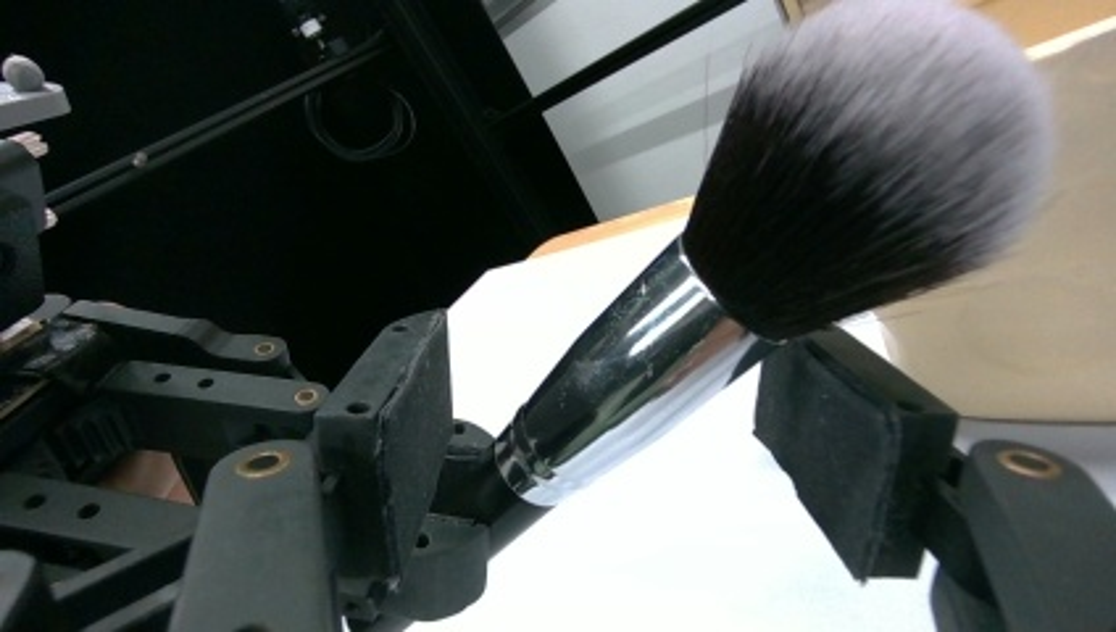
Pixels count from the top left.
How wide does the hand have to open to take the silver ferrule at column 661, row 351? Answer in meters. Something like 0.020 meters.
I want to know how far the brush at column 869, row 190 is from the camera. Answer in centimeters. I'd say 5.8 centimeters.
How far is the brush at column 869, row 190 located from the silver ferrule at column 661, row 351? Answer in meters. Close to 0.035 meters.
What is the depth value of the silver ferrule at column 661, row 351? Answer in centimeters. Roughly 8.3 centimeters.
